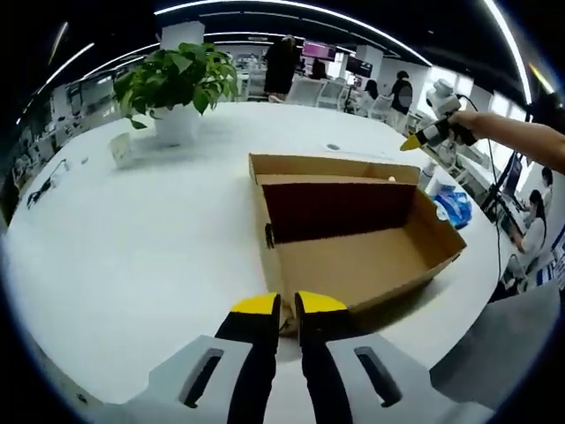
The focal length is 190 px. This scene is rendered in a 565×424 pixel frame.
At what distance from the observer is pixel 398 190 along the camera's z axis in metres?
0.28

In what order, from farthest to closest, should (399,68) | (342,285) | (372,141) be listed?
(399,68) > (372,141) > (342,285)

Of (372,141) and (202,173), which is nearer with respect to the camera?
(202,173)

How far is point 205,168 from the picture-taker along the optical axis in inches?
14.97

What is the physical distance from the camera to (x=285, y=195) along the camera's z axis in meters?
0.23

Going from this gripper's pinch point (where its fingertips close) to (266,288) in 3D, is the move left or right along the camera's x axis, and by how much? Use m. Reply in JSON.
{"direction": "left", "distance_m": 0.025}

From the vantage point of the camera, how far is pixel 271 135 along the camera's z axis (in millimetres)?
552

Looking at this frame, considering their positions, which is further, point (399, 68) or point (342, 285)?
point (399, 68)

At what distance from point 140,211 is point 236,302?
24.3cm

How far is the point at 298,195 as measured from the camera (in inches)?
9.30

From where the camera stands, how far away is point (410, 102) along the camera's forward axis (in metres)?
2.46

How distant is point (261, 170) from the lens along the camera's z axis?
1.171 feet

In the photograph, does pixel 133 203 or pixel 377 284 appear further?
pixel 133 203

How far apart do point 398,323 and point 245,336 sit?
235mm

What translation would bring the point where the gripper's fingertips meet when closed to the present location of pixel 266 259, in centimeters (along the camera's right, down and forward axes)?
(-2.2, 0.4, 7.4)

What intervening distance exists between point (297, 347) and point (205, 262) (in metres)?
0.16

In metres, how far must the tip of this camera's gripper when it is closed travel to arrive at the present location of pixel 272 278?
0.05

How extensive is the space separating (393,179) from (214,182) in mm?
373

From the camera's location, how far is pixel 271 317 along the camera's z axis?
0.08m

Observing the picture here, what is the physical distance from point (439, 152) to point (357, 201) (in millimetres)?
5202

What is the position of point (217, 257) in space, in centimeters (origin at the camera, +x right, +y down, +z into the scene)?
(-9.6, 6.5, 23.4)

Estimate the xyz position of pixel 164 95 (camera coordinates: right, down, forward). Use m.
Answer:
(-0.286, -0.262, 0.298)

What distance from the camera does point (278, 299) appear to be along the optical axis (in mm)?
99

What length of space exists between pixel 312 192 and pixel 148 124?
0.81m

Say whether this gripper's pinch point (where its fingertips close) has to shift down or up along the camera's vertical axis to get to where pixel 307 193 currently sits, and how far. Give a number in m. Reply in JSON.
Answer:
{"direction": "up", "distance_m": 0.071}

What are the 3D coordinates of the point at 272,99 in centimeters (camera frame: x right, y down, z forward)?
(-19.9, -132.6, 196.3)

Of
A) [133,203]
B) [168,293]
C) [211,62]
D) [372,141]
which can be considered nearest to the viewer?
[168,293]
